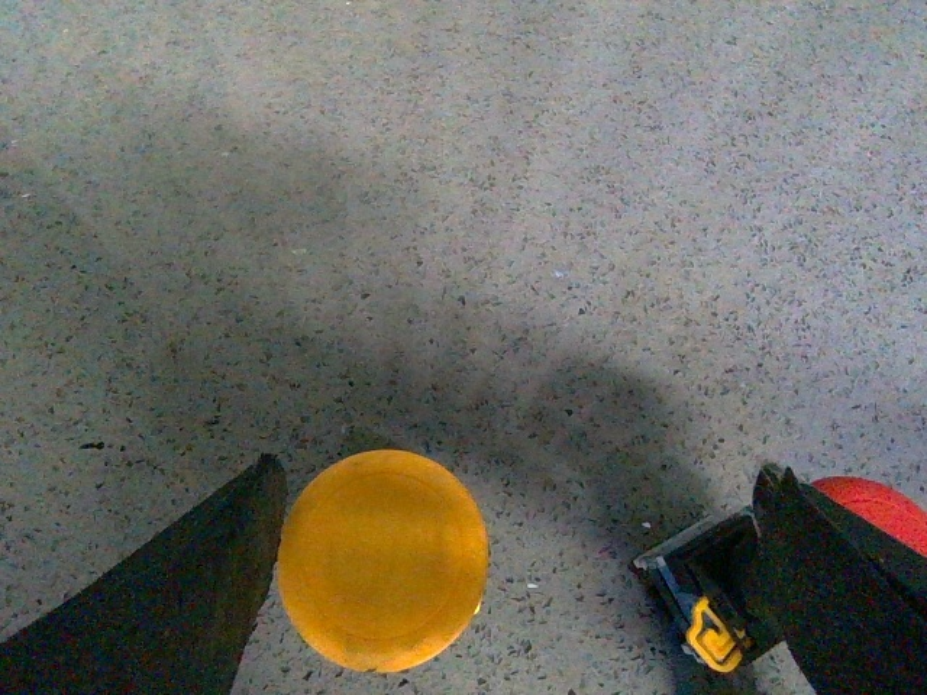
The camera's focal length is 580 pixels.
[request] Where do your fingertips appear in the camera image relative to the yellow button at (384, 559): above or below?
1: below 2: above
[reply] 2
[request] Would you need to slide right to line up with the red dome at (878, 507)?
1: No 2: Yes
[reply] 2
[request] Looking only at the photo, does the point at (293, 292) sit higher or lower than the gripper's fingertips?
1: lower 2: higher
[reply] 2
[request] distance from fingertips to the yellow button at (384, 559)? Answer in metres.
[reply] 0.03 m
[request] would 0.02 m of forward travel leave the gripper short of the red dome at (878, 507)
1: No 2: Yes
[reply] 1
